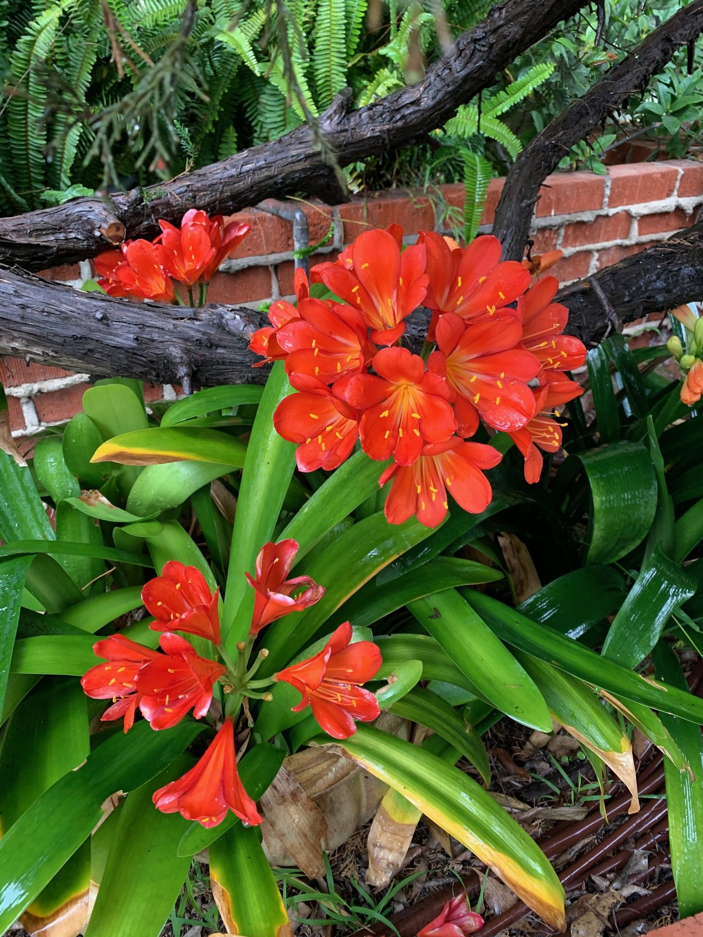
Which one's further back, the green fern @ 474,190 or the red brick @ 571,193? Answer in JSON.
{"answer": "red brick"}

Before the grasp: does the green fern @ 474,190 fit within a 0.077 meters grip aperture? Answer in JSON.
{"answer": true}

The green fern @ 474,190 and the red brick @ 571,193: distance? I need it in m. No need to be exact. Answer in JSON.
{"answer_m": 0.5}

